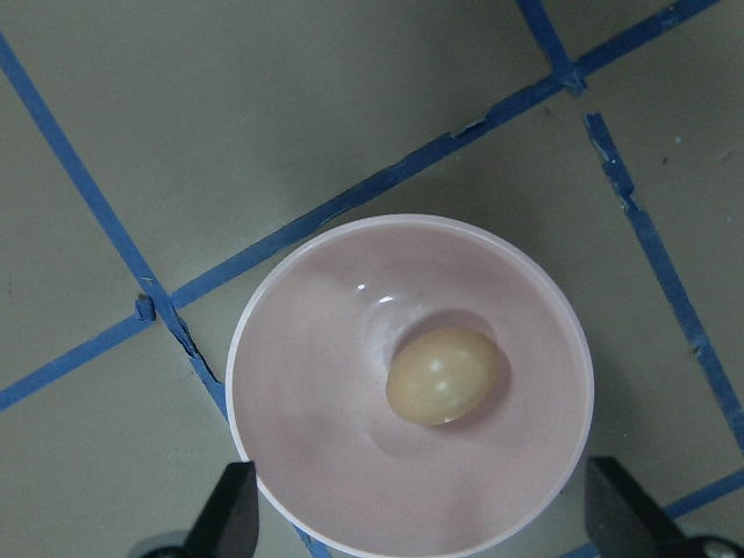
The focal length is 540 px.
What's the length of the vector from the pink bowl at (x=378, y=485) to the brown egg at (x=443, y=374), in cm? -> Approx. 6.4 centimetres
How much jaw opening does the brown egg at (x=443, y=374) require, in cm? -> Approx. 5.9 centimetres
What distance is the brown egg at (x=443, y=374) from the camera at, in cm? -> Approx. 25.1 centimetres
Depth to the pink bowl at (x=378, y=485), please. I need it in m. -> Approx. 0.260 metres
